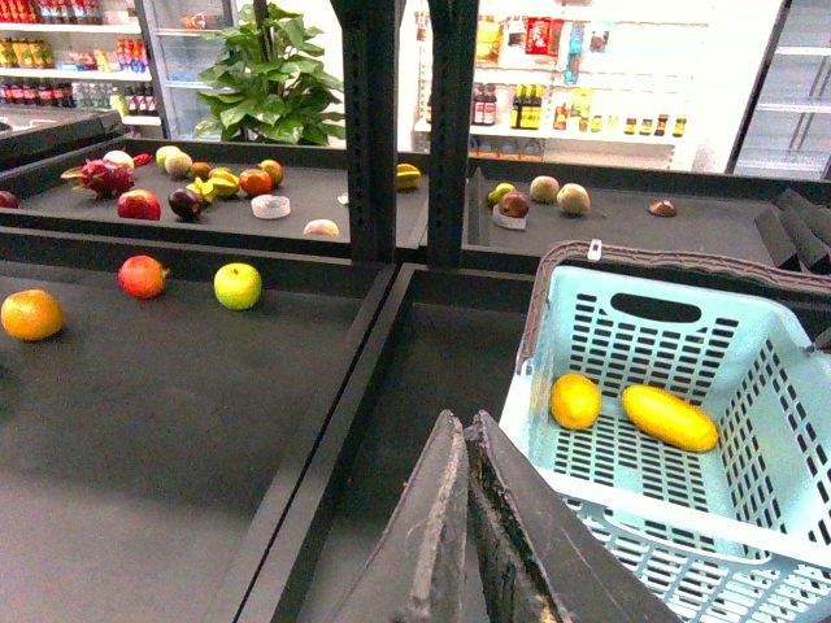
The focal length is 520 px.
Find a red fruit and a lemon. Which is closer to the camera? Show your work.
Red fruit: at (143, 275), depth: about 94.4 cm
Lemon: at (575, 395), depth: about 65.9 cm
Comparison: 65.9 < 94.4
Answer: lemon
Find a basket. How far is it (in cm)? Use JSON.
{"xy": [762, 515], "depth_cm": 51.2}
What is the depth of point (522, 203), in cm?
133.2
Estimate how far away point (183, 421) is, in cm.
69.3
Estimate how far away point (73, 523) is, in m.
0.56
